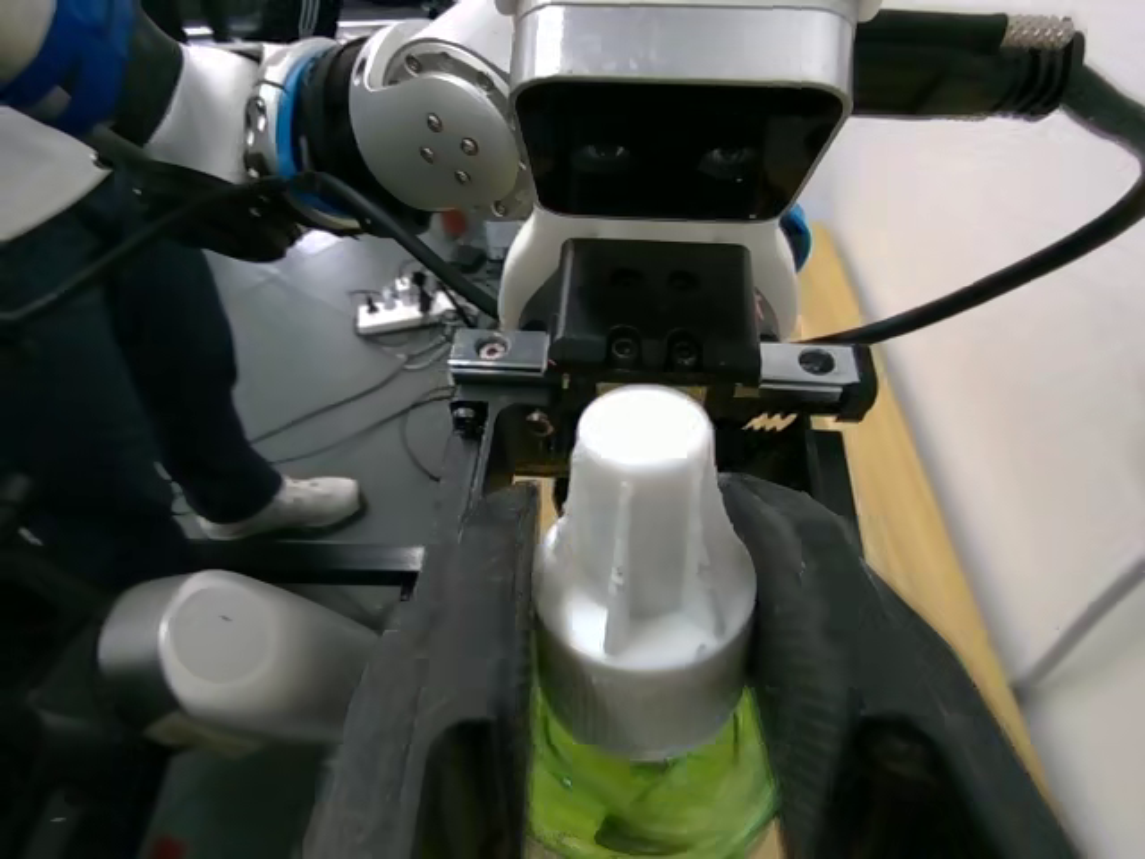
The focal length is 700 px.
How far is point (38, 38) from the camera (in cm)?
20.1
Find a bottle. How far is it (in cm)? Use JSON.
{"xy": [650, 756], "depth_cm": 8.4}
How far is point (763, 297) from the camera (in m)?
0.155
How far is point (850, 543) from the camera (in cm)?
7.7
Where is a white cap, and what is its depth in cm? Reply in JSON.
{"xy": [646, 577], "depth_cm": 7.2}
